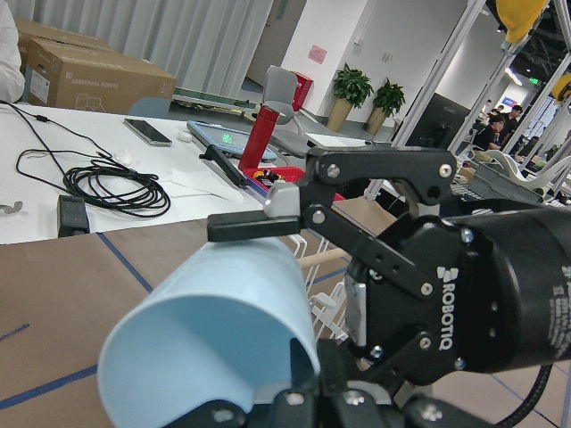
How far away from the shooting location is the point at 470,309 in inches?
7.35

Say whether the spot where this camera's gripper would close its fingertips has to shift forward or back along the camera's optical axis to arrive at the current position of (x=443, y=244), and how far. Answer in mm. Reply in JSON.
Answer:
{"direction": "forward", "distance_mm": 20}

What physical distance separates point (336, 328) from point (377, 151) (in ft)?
1.81

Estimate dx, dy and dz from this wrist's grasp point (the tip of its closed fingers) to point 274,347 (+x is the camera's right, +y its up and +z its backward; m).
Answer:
(-0.018, -0.002, -0.026)

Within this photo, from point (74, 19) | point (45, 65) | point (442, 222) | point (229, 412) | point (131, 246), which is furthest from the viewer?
point (74, 19)

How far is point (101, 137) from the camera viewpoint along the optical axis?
1154mm

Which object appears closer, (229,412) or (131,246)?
(229,412)

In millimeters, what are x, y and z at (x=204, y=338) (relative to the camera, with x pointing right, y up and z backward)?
(-36, -53, -178)

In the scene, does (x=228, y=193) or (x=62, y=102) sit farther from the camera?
(x=62, y=102)

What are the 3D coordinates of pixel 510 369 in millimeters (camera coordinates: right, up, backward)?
(94, -65, -174)

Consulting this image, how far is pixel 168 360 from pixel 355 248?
0.09 meters

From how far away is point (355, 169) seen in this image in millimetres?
165

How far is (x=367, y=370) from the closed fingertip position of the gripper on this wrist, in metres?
0.04

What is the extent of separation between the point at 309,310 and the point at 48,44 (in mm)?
3129

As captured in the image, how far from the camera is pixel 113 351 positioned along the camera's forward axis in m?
0.15

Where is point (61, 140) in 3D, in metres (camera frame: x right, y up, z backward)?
(-0.575, 0.192, -1.050)

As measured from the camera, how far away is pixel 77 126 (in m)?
1.16

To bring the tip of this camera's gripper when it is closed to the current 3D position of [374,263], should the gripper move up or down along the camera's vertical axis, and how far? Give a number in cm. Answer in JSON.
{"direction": "up", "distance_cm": 3.8}

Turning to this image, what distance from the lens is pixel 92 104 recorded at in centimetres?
276.7

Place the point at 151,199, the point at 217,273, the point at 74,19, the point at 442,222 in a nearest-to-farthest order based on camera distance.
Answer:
the point at 217,273 → the point at 442,222 → the point at 151,199 → the point at 74,19

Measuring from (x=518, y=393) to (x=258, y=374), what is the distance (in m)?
0.78

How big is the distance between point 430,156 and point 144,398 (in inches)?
5.75

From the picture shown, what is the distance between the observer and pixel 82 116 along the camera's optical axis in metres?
1.23

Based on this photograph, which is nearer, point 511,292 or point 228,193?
point 511,292

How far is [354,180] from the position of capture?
0.17 metres

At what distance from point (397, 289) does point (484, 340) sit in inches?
1.74

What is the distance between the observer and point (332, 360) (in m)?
0.14
